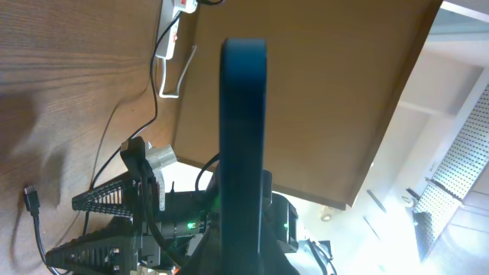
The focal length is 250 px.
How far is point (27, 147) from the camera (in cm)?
23.3
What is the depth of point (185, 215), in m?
0.299
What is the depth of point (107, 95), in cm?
36.0
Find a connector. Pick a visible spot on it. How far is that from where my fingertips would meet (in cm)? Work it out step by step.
Where the fingertips would meet: at (242, 225), depth ≈ 9.5 cm
Connector: at (31, 198), depth ≈ 24.5 cm
Ahead = object depth - fingertip depth = 24.5 - 9.5 = 15.0 cm
Right of the fingertips ≈ -21.2 cm
Down from the fingertips ≈ 2.7 cm
Straight-line distance = sqrt(ahead^2 + right^2 + down^2) = sqrt(15.0^2 + (-21.2)^2 + 2.7^2) = 26.1 cm
